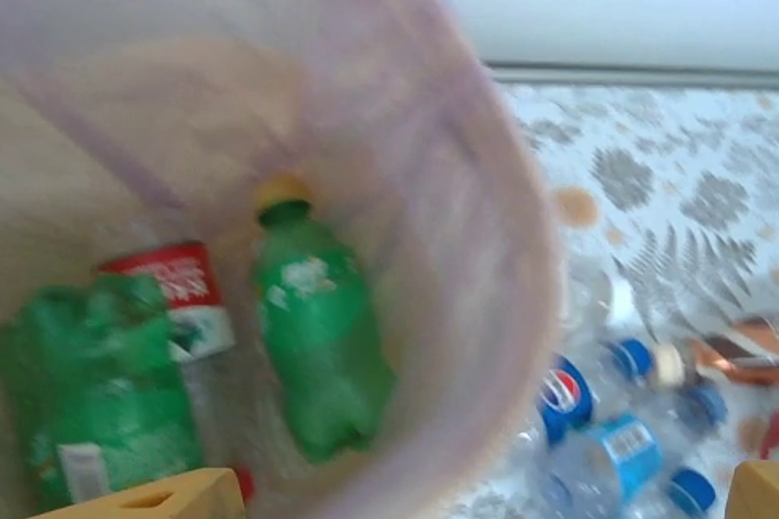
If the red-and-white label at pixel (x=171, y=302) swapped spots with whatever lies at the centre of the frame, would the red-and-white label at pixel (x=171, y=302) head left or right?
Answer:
right
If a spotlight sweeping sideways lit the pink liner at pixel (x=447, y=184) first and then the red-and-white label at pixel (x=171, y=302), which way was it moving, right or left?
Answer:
left
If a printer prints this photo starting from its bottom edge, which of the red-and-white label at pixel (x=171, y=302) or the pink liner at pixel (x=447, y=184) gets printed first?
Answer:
the red-and-white label
